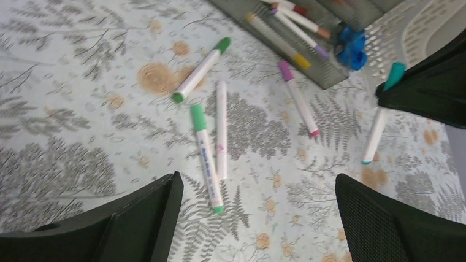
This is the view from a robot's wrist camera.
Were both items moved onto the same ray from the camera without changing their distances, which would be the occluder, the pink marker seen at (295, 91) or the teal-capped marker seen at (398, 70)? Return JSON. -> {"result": "the teal-capped marker"}
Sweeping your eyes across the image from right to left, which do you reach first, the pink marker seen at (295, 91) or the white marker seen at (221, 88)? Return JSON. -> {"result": "the pink marker"}
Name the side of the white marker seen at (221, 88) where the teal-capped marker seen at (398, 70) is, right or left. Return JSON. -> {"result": "right"}
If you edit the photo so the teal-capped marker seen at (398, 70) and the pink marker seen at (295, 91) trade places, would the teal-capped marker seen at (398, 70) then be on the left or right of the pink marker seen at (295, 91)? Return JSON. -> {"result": "left"}
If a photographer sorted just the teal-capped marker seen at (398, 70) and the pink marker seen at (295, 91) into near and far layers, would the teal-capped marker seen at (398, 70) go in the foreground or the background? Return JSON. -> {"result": "the foreground"}
